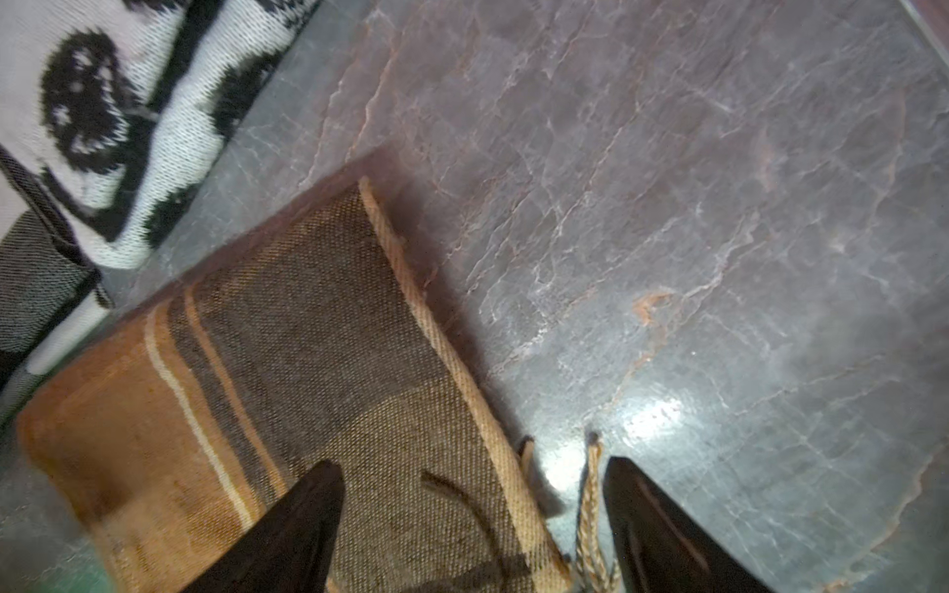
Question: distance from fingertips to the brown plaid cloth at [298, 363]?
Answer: around 0.117m

